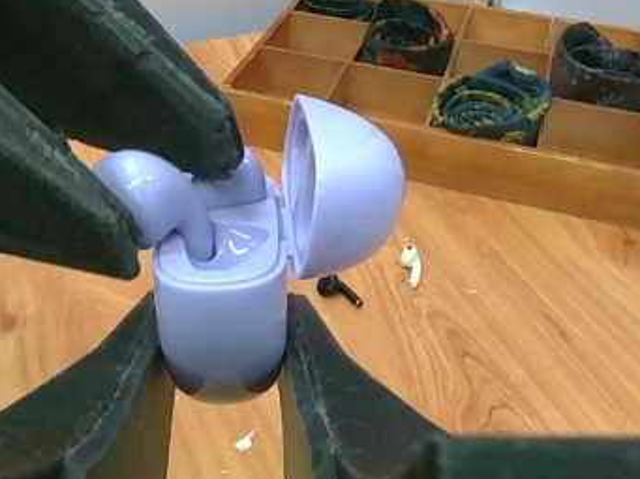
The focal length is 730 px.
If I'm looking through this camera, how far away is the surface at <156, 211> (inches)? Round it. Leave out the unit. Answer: 4
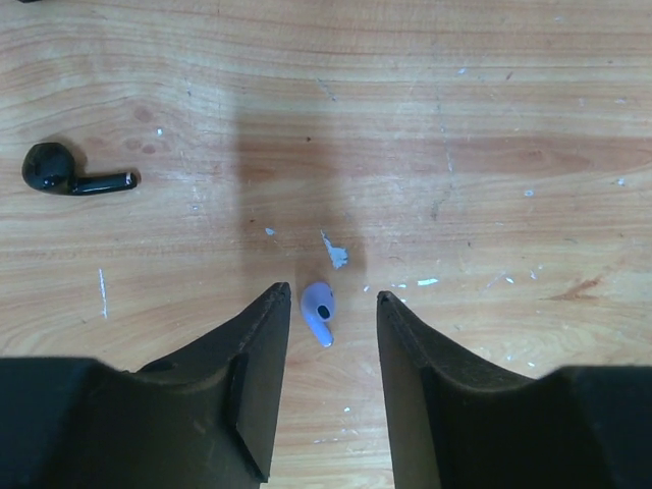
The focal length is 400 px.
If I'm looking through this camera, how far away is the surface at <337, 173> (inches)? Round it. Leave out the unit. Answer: 6
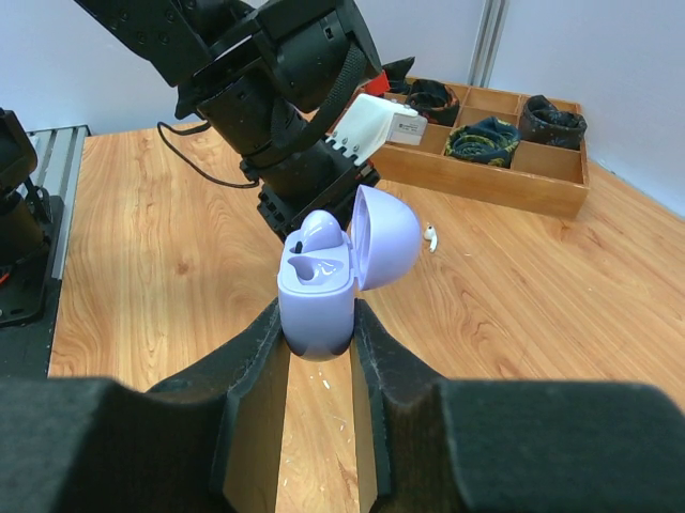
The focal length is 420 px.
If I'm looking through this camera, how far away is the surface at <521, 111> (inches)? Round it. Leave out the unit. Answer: 23
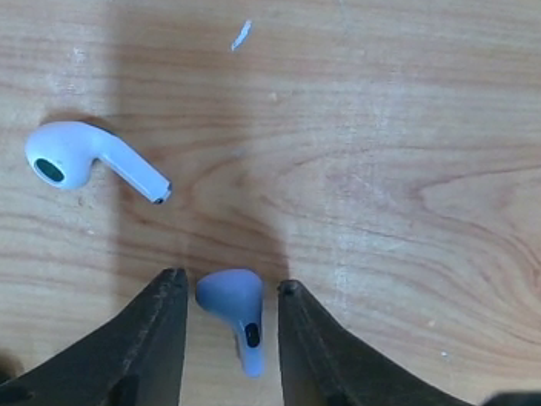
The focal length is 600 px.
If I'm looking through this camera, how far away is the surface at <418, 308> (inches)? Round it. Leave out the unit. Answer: 6
